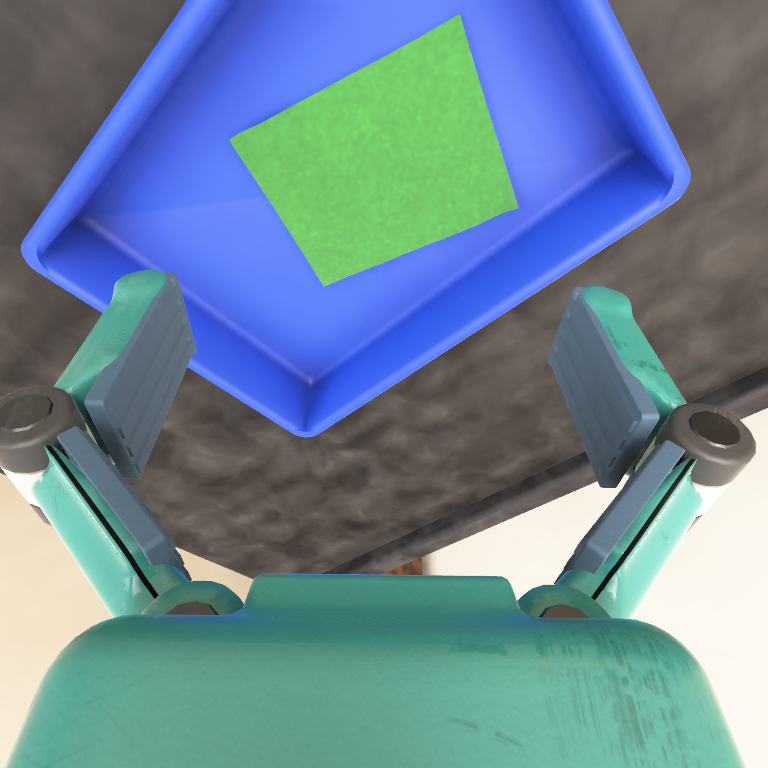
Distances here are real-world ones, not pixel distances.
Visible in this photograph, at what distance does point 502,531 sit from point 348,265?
1.218m

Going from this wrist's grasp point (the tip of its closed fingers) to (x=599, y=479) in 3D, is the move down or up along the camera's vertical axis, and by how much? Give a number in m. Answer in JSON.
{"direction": "down", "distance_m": 0.038}

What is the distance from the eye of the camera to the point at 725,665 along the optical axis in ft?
3.053

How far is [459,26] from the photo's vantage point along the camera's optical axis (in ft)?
0.848

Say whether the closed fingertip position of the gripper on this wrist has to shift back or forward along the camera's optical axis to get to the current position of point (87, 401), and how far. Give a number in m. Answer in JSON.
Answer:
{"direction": "back", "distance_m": 0.042}

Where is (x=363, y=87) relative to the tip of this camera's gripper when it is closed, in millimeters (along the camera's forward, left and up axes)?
(142, 9, 141)

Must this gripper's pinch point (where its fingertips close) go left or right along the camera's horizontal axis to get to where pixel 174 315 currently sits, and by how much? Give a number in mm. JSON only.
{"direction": "left", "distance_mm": 48}

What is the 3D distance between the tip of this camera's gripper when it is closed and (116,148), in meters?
0.197

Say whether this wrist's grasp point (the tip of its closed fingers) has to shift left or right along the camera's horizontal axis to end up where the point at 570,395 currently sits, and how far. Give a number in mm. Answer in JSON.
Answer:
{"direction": "right", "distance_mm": 48}

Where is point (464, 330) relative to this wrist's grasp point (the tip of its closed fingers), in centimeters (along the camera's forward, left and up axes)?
(19.0, -5.3, 1.6)

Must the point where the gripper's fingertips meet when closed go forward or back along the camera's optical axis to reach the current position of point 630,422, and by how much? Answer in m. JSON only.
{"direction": "back", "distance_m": 0.035}

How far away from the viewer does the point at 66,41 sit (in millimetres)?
268

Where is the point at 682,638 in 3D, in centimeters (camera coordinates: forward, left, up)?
(99.7, -57.5, -49.0)

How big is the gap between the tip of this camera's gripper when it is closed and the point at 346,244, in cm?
22.1

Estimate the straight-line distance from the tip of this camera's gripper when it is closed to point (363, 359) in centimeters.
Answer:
25.7

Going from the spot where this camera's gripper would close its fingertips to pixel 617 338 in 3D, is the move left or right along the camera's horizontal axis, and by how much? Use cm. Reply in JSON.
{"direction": "right", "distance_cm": 5.3}

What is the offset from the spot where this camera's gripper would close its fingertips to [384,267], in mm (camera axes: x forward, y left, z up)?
(220, -2, 62)

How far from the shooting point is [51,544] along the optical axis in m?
1.455

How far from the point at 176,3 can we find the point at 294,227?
0.125 m

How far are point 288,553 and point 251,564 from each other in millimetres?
58
